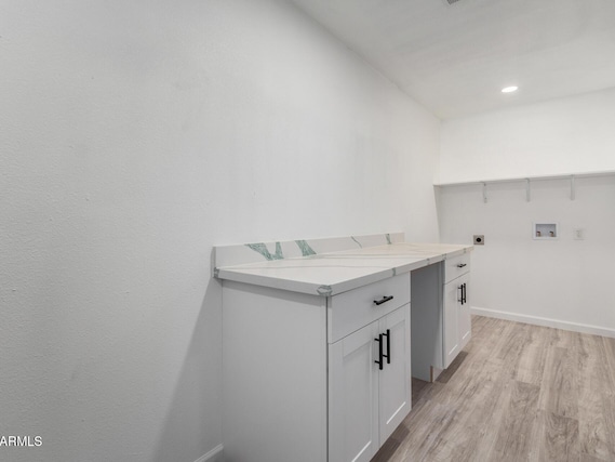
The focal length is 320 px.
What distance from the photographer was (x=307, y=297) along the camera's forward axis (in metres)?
1.05

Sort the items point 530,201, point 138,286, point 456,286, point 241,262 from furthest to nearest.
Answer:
point 530,201 > point 456,286 > point 241,262 > point 138,286

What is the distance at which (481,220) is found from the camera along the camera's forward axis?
341 centimetres

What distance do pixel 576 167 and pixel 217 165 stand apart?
3.28 meters

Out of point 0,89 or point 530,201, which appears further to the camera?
point 530,201

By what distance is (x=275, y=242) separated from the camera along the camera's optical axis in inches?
63.4

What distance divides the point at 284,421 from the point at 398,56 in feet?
7.73

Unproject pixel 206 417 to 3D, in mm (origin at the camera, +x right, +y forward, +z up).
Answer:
(-413, 1321, -766)

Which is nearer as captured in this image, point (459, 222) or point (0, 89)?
point (0, 89)

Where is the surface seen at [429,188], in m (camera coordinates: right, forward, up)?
(1.30, 3.39, 0.45)

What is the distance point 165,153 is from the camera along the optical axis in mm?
1200

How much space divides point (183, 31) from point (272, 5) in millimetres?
597

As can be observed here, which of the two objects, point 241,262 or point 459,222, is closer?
point 241,262

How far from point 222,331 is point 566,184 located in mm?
3319

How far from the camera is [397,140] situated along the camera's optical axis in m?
2.76

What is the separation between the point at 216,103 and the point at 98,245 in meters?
0.73

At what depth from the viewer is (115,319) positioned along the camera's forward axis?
106 cm

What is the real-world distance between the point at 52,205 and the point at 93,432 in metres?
0.72

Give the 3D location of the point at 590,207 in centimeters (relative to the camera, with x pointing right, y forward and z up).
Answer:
(255, 285, 21)

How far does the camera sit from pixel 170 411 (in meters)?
1.21

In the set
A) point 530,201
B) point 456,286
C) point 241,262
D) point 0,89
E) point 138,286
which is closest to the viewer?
point 0,89

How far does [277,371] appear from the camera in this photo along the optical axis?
3.67 ft

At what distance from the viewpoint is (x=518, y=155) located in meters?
3.21
